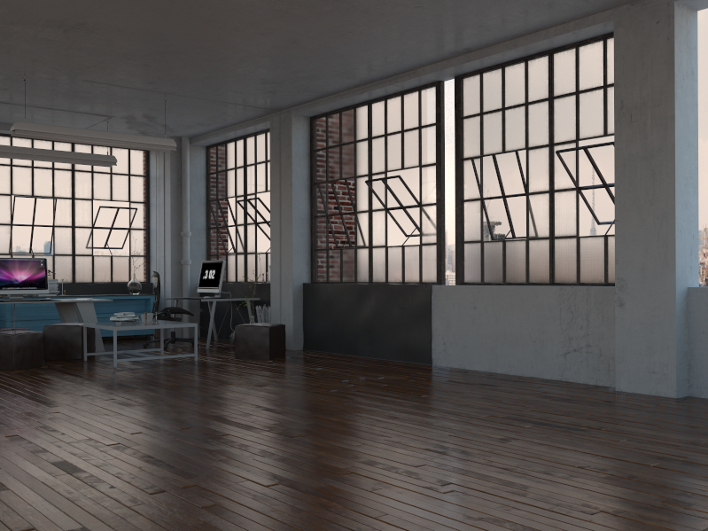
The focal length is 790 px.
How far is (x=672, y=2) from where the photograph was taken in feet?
20.4

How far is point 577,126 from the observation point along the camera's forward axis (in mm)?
7318

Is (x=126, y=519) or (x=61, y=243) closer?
(x=126, y=519)

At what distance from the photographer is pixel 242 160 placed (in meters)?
12.3

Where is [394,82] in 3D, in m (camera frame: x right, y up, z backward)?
(0.46, 2.07, -8.93)

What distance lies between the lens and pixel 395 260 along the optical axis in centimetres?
940

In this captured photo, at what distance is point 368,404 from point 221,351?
16.0 feet

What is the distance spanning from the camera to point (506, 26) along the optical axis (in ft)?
23.4

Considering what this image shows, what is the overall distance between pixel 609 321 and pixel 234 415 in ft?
11.2

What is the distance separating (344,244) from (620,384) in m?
4.60

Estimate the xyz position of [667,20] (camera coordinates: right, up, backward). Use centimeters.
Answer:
(252, 197, -626)

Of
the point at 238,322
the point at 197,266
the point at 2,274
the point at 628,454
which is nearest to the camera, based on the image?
the point at 628,454

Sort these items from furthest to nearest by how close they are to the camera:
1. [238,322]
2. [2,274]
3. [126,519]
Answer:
[238,322] → [2,274] → [126,519]

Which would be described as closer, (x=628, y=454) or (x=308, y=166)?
(x=628, y=454)

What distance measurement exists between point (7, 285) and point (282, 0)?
5.88 metres

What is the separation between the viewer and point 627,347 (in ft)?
21.4

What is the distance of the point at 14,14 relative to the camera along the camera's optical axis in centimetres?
693

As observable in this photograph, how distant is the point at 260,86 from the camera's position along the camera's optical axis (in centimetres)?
946

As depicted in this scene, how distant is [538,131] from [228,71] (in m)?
3.48

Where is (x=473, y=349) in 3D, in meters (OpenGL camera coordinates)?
(1.25, -0.88, -8.18)

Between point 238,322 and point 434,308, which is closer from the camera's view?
point 434,308

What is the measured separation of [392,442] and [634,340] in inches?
111

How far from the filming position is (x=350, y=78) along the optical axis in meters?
9.06
